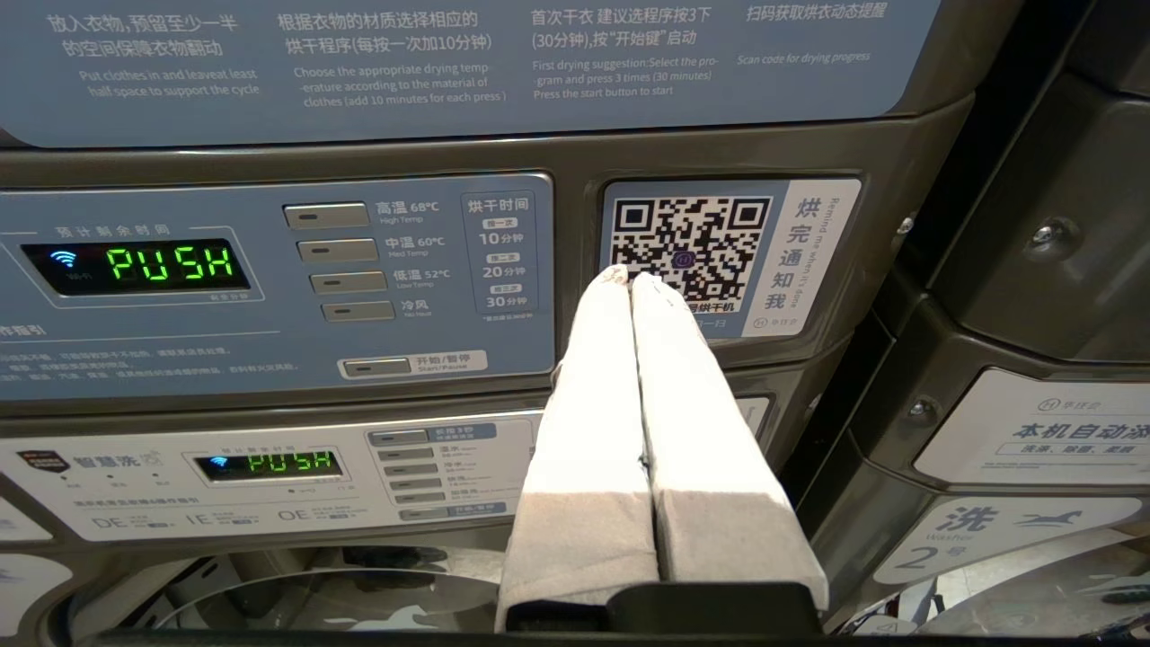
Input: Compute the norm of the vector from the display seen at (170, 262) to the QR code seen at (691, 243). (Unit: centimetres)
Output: 19.1 centimetres
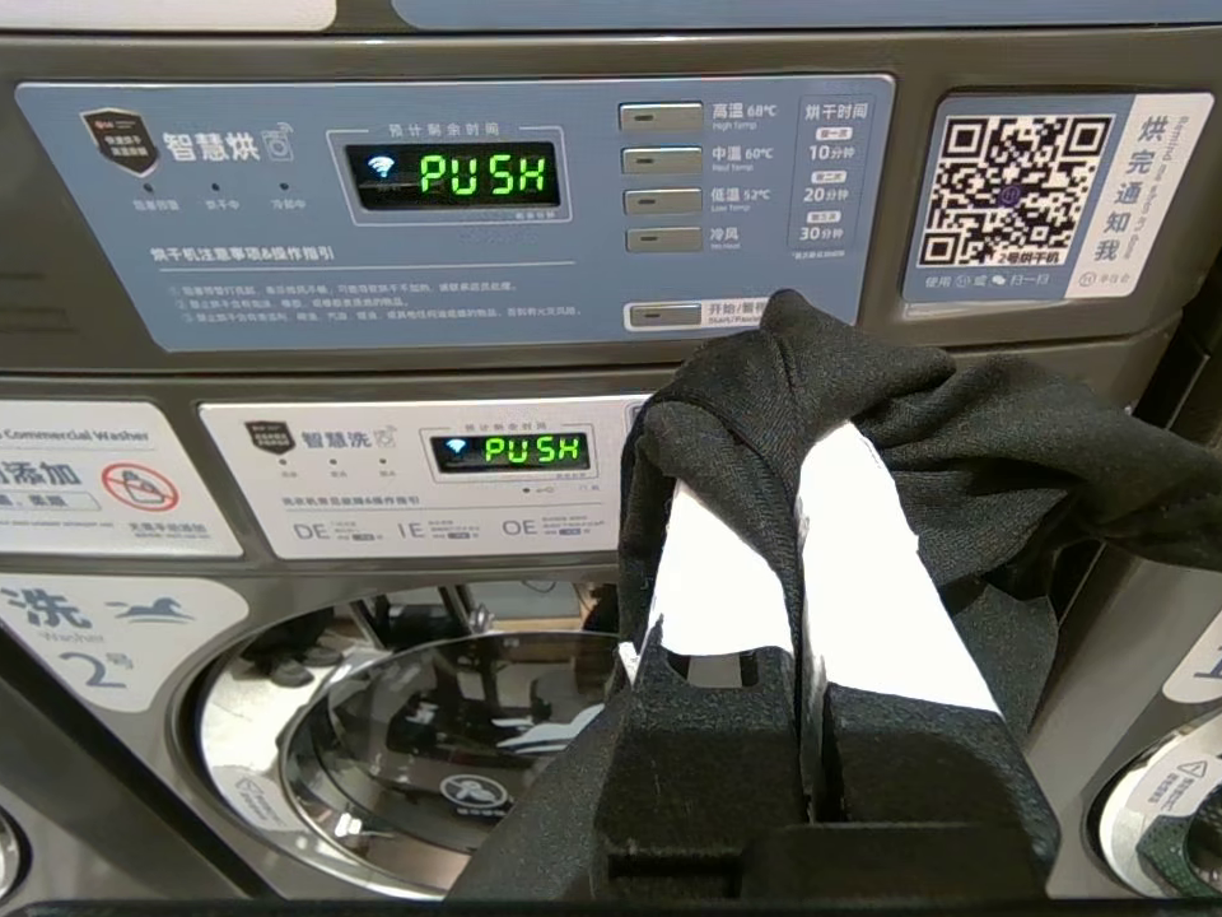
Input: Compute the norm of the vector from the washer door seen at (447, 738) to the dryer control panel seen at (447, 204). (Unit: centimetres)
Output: 43.3 centimetres
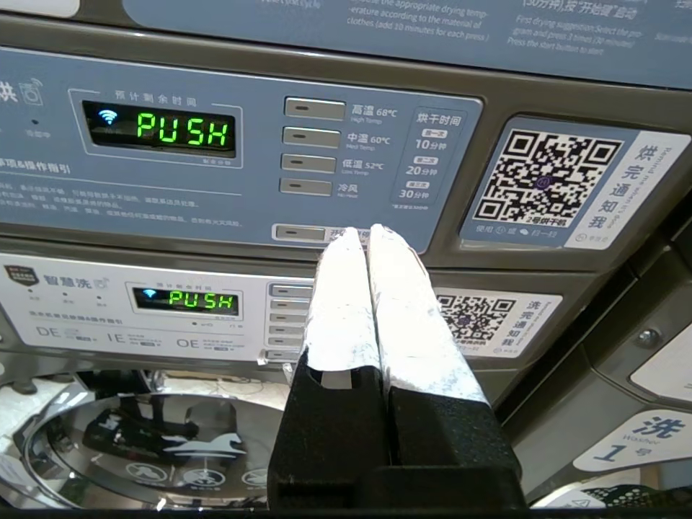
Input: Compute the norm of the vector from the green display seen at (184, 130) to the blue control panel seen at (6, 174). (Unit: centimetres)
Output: 9.8 centimetres
